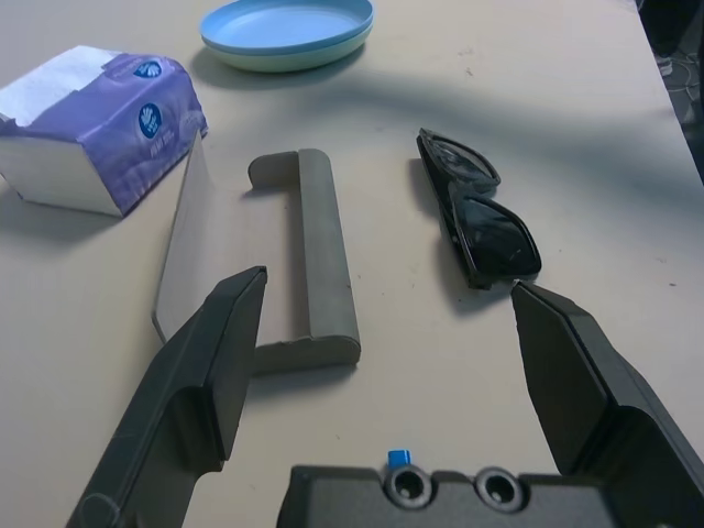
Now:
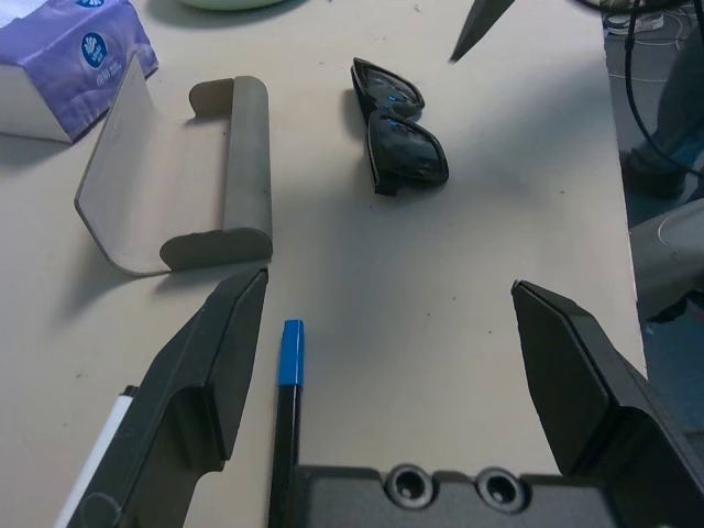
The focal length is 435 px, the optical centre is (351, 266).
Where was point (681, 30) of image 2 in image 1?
[690, 77]
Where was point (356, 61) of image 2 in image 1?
[424, 131]
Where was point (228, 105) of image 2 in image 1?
[292, 179]
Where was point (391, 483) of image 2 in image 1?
on the gripper
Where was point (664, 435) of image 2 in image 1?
on the gripper
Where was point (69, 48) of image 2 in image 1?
[127, 121]
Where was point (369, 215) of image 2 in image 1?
[459, 310]
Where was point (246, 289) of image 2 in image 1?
on the gripper
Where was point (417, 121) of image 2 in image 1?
[496, 200]
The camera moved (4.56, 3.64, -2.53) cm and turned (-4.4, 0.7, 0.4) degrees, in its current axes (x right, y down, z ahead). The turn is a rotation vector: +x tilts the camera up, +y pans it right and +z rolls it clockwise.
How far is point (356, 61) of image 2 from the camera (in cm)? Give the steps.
In image 1: (424, 131)
Lens distortion: small
Corrected for the turn = (424, 131) rotated by (4.4, -0.7, -0.4) degrees = (419, 93)
Parallax in x = 419 − 356 = 63 px
Pixels from centre = 419 − 351 = 68 px
Depth = (focal length × move right − pixels from centre × move ahead) / parallax = (435 × 4.56 − 68 × (-2.53)) / 63 = (1983.6 − (-172.04)) / 63 = 2155.64 / 63 = 34.2 cm
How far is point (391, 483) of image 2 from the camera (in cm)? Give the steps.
In image 1: it moves with the camera, so can't triangulate
Depth by eye ≈ 5.9 cm
